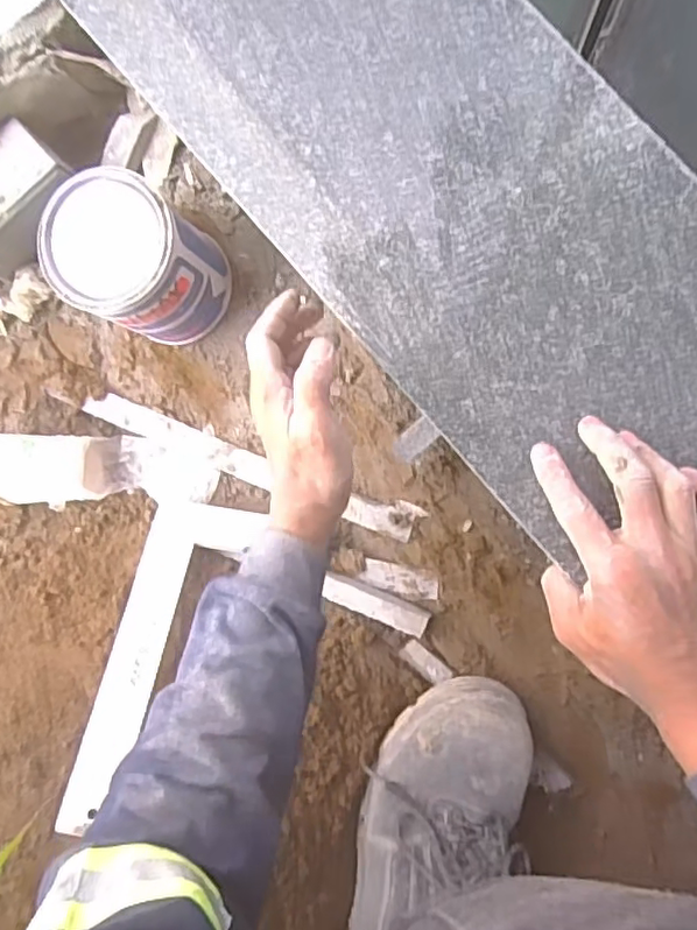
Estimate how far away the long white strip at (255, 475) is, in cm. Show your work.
Edges: (83, 404), (413, 525)
True size ≈ 30.5 cm
Apparent size = √((413 − 83)² + (525 − 404)²) = 351 px
Focal length ≈ 660 px
Depth = focal length × true size ÷ apparent size = 660 × 30.5 ÷ 351 = 57.4 cm
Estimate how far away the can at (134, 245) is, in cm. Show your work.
Edges: (51, 195), (210, 332)
True size ≈ 16.6 cm
Apparent size = √((210 − 51)² + (332 − 195)²) = 210 px
Depth = focal length × true size ÷ apparent size = 660 × 16.6 ÷ 210 = 52.2 cm
